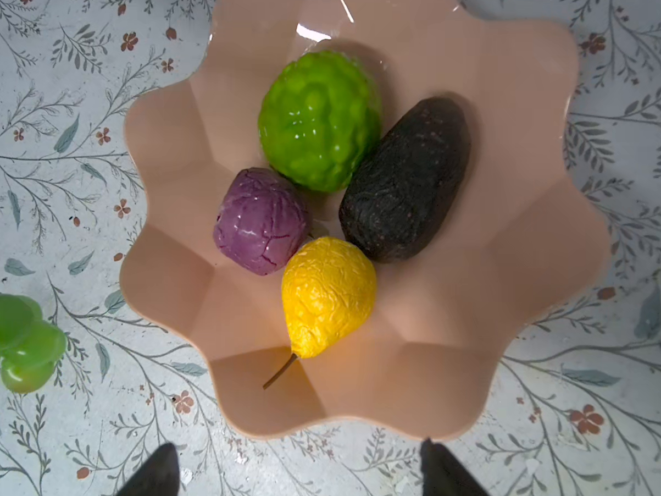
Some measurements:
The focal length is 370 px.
**Question:** Suppose a robot must pull the fruit bowl near 517,249, not push it, so it ends up further off-centre in the image. Which side of the fruit bowl near 517,249 should the gripper hold, left or right?
A. left
B. right
**Answer:** B

**Question:** In a frame centered on the dark avocado with image x pointing right, is the x coordinate of the purple ball near 261,222 negative or positive?
A. negative
B. positive
**Answer:** A

